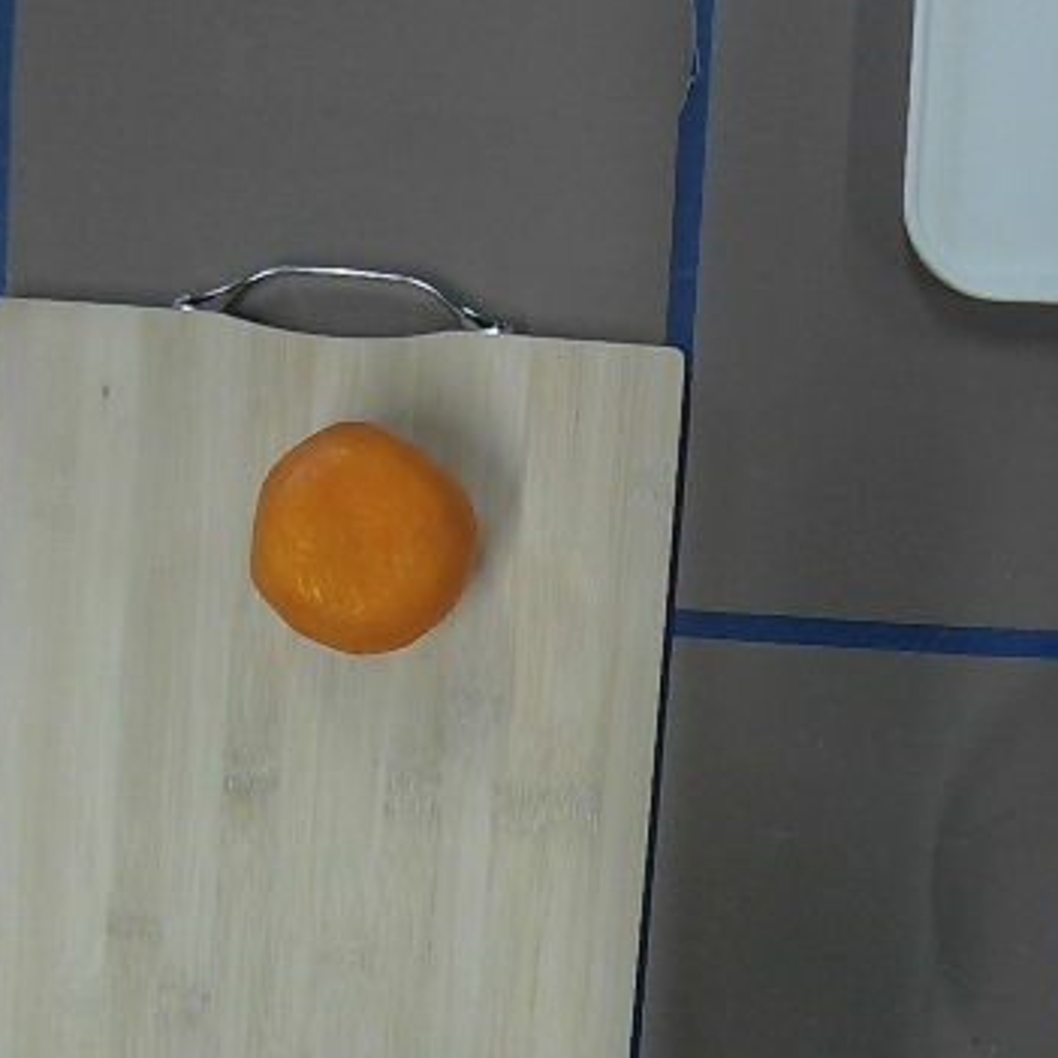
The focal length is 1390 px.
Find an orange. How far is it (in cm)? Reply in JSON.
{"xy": [366, 525], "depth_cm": 42.8}
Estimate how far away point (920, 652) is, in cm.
50.0
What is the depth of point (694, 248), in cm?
48.8
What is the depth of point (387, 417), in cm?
49.0
